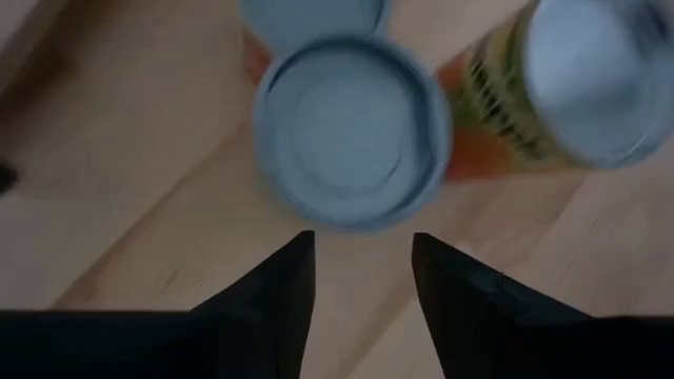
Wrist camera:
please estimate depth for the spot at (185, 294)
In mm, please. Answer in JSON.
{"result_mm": 169}
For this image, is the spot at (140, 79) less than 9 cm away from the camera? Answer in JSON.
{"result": false}
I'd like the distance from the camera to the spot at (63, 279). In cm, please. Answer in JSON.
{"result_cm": 16}
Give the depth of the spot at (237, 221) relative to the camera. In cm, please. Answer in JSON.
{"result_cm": 18}
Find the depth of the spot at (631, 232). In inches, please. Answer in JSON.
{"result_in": 10}
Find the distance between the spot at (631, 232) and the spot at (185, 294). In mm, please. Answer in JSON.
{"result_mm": 298}
